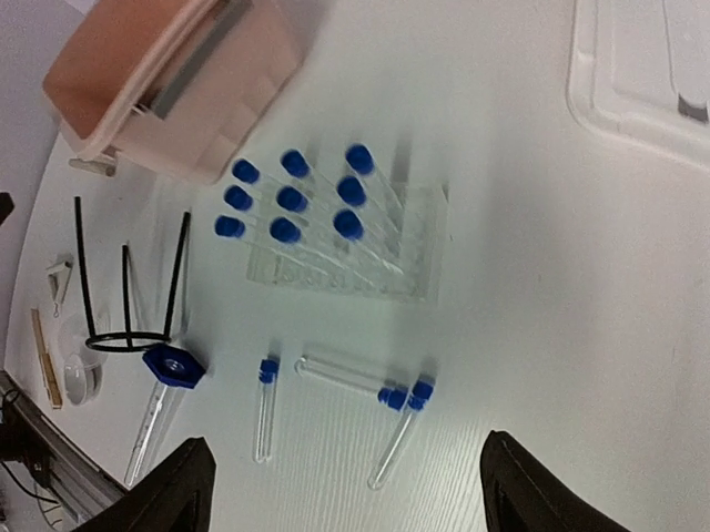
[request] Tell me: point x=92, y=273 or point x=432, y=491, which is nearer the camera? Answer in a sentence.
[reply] Point x=432, y=491 is in front.
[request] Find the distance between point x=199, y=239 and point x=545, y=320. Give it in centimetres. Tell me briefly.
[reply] Roughly 30.2 centimeters in a straight line.
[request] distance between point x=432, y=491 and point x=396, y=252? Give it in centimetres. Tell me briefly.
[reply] Close to 17.0 centimeters.
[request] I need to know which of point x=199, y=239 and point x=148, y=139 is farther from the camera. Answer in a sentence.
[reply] That would be point x=199, y=239.
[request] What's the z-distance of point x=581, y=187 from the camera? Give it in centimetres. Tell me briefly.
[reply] Roughly 22.7 centimeters.
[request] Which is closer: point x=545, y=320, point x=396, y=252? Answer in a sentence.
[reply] Point x=545, y=320 is the nearer one.
